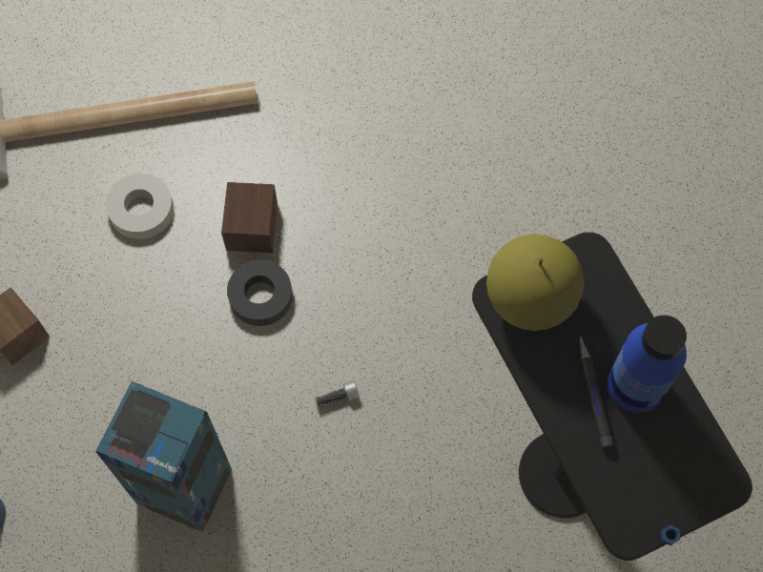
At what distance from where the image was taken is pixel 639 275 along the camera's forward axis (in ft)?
4.487

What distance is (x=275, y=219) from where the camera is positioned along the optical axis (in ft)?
4.541

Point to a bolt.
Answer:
(339,394)

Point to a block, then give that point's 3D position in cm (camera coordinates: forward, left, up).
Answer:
[249, 217], at (134.4, 13.9, 7.2)

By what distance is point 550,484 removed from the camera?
127.2 centimetres

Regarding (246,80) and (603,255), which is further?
(246,80)

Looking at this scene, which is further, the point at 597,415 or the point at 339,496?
the point at 339,496

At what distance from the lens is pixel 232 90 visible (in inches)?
56.18

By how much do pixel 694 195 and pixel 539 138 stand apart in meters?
0.182

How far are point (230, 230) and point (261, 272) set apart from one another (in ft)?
0.181

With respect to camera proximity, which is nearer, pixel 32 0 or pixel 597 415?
pixel 597 415

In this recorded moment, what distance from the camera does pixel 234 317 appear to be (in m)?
1.349

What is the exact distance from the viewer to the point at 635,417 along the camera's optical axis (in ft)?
3.322

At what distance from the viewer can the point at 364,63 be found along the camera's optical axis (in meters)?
1.470

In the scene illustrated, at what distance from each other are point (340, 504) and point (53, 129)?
0.527 m

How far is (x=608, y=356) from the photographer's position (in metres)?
1.032

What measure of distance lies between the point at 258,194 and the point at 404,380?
0.250m

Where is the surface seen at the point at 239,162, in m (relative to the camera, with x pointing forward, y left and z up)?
(1.420, 0.157, 0.137)

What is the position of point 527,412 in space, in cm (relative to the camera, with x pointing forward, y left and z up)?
(130.9, -15.0, -12.9)
